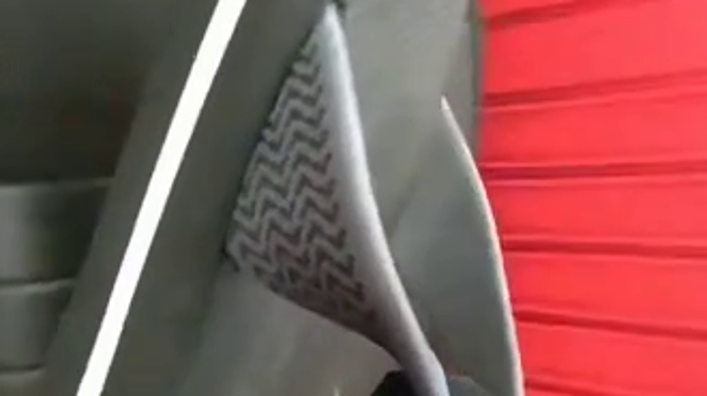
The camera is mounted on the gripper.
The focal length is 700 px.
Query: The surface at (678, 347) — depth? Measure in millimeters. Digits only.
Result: 256
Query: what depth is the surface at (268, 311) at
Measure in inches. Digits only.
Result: 4.8
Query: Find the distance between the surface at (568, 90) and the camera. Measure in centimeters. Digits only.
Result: 27.4
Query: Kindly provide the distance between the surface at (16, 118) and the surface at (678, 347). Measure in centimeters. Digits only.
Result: 23.8
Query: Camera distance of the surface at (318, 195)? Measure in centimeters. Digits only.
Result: 10.0
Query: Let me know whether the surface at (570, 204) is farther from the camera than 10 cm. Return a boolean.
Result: true
